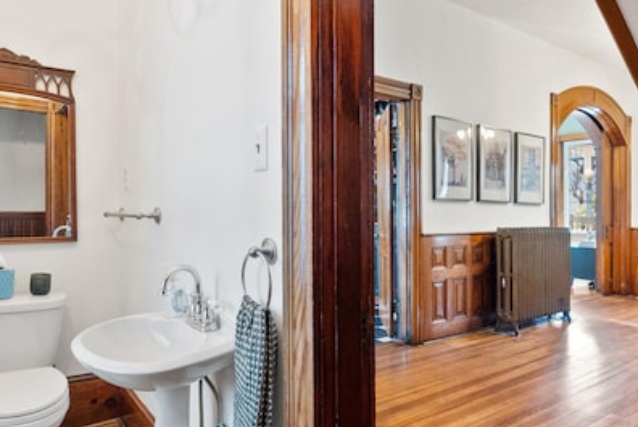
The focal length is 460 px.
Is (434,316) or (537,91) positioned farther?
(537,91)

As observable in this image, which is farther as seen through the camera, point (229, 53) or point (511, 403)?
point (511, 403)

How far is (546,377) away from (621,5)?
2242 millimetres

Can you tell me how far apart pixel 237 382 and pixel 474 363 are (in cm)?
255

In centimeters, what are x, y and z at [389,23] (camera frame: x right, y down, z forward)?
(55, -150, 364)

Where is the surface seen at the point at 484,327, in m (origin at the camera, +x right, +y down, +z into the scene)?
(1.54, 1.07, 4.31)

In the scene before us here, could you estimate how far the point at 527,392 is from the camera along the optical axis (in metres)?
2.79

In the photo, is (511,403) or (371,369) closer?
(371,369)

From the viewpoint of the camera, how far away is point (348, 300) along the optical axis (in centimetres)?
106

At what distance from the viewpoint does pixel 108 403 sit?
99.8 inches

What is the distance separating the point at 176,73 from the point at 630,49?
1.99 m

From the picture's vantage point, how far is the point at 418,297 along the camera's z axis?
3.77 m

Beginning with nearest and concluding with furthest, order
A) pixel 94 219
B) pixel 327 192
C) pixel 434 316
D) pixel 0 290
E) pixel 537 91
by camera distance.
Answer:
pixel 327 192
pixel 0 290
pixel 94 219
pixel 434 316
pixel 537 91

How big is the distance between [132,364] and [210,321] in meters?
0.36

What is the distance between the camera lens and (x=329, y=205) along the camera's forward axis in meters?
1.03

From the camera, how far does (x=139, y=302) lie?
7.84 feet

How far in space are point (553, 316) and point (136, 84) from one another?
447cm

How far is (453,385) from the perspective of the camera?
289cm

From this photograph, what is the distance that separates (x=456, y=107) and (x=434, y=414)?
2.69 m

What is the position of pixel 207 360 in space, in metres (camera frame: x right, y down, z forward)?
(-0.30, 0.40, 1.24)

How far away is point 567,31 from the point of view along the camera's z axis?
4648mm

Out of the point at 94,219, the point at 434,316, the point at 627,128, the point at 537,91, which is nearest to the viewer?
the point at 94,219

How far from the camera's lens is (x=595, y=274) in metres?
6.28
